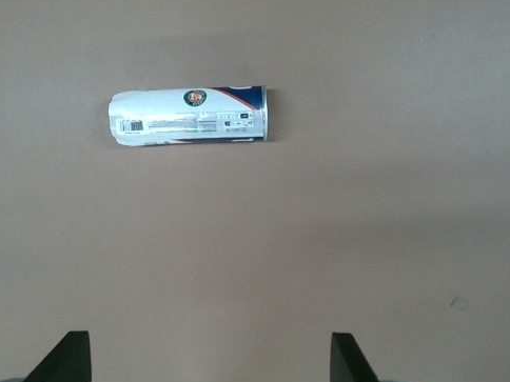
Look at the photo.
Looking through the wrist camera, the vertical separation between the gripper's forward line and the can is 14.1 centimeters up.
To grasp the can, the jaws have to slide left.
